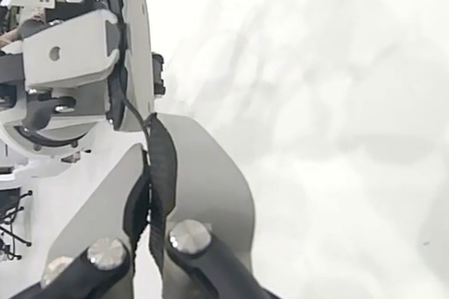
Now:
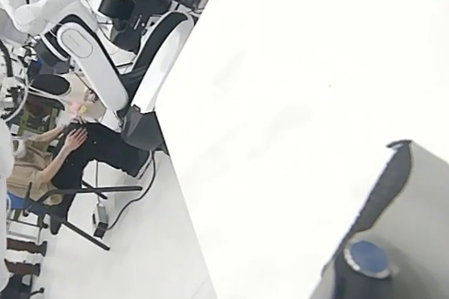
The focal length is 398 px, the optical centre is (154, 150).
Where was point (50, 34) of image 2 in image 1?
out of view
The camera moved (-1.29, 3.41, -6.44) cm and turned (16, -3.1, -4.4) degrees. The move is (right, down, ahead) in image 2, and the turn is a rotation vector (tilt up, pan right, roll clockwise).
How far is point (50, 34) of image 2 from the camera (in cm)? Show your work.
Same point in image 1: out of view, so can't triangulate
Depth ≈ 182.7 cm
